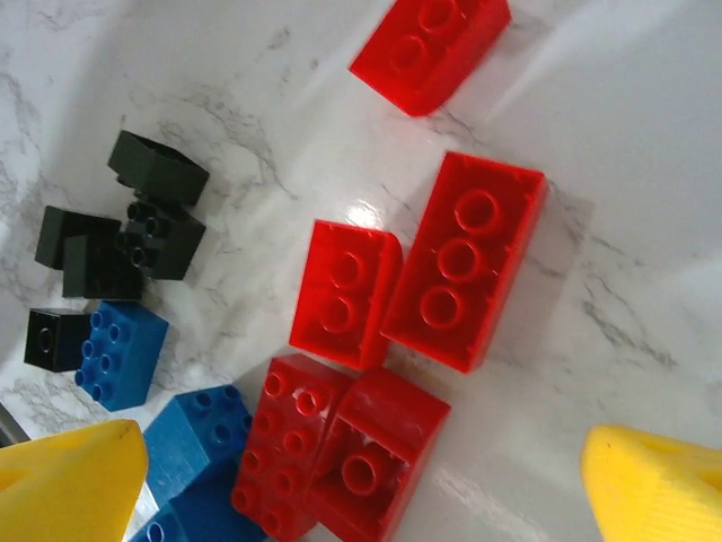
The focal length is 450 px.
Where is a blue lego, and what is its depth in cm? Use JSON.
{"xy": [121, 350], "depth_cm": 21.6}
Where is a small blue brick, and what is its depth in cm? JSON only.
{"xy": [196, 437], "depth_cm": 17.1}
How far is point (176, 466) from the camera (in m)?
0.175
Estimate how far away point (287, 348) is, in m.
0.193
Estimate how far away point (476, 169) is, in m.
0.138
